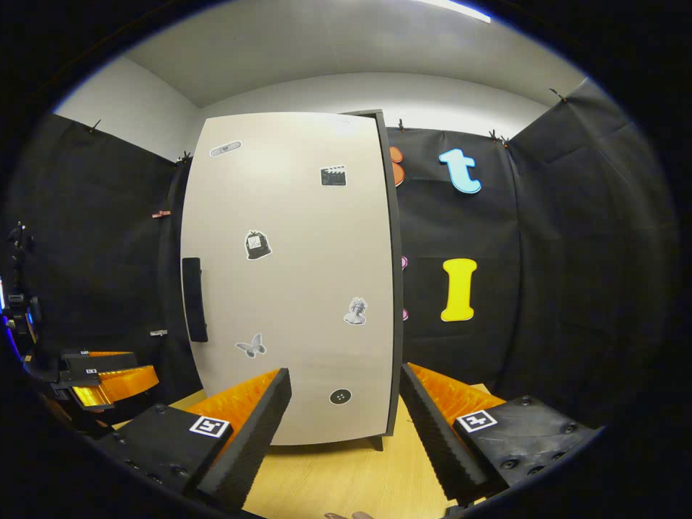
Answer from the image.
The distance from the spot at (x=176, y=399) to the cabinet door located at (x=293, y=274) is 1326 millimetres.
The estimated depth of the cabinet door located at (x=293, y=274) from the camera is 344 millimetres.
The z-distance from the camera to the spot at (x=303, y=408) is 326 millimetres.
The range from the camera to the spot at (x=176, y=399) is 805 millimetres.
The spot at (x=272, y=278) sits 337 millimetres from the camera.
